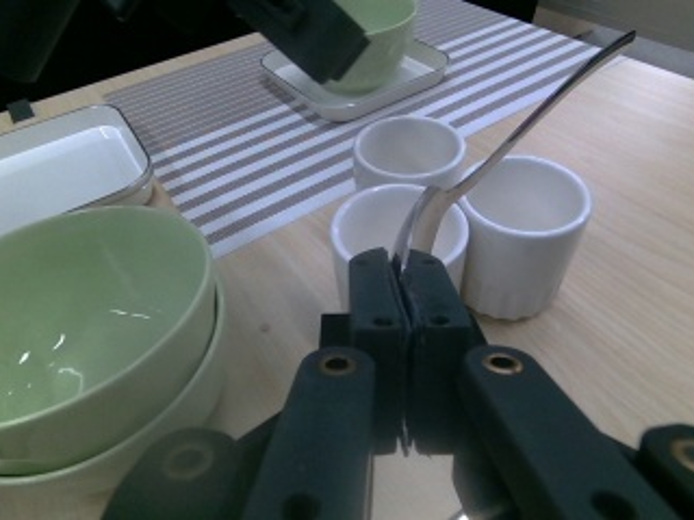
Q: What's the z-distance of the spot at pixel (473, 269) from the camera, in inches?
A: Approximately 9.3 in
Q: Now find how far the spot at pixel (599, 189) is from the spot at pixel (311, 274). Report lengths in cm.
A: Approximately 21.1 cm
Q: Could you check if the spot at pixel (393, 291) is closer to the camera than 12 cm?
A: Yes
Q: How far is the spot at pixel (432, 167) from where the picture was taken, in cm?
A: Approximately 29.1 cm
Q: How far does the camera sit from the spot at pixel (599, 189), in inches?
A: Approximately 12.9 in
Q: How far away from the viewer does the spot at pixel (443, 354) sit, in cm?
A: Approximately 7.8 cm
